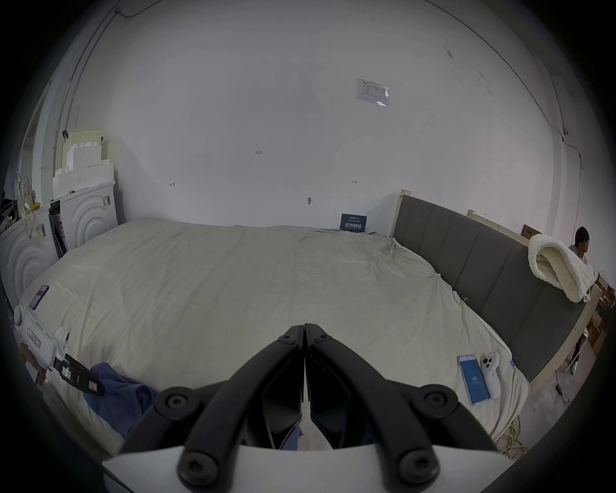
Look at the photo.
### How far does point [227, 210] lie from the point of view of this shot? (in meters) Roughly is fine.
1.10

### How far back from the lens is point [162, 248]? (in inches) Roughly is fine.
27

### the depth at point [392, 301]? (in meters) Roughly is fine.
0.52

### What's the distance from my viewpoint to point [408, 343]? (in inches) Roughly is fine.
15

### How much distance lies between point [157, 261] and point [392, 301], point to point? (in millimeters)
884

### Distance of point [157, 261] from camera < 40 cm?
Nope.

